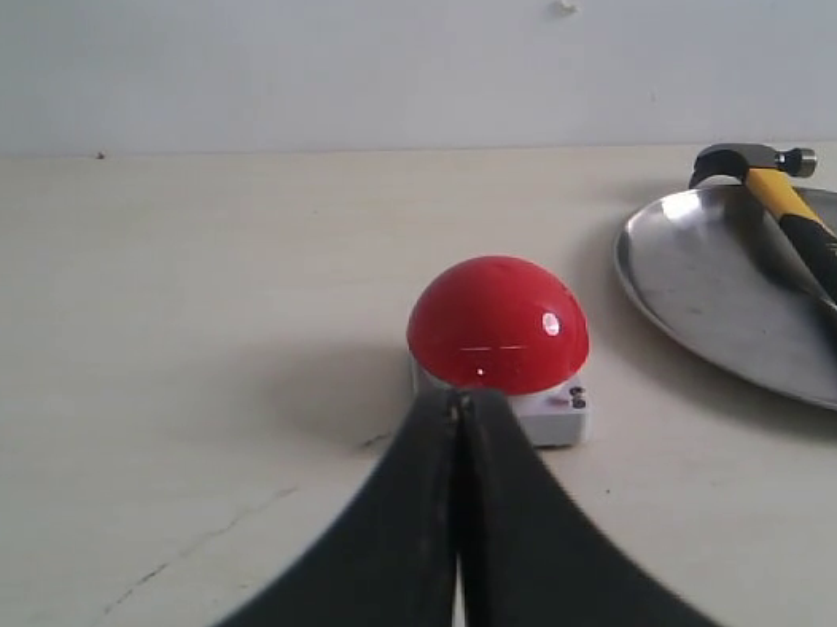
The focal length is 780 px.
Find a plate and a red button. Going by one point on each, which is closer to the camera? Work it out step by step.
Plate: at (710, 292), depth ≈ 49.4 cm
Red button: at (498, 323), depth ≈ 34.5 cm
Comparison: 34.5 < 49.4
Closer to the camera: red button
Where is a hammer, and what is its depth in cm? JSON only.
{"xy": [833, 264], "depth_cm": 46.1}
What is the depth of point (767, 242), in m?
0.540
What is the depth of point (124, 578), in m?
0.314
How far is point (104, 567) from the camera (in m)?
0.319
